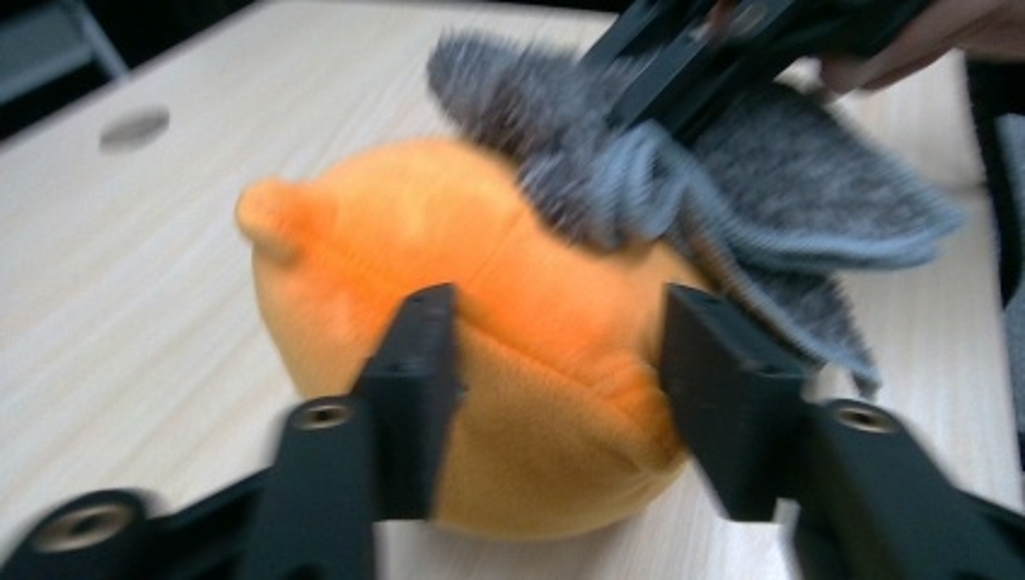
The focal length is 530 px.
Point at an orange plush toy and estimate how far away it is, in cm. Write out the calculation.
Pixel: (414, 218)
Opposite edges: (238, 213), (683, 456)
Size in the image = √((683 − 238)² + (456 − 213)²) = 507 px
True size ≈ 9.4 cm
Depth = focal length × true size / size in the image = 530 × 9.4 / 507 = 9.8 cm
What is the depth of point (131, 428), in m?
0.21
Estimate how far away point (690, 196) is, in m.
0.13
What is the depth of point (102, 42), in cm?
163.6
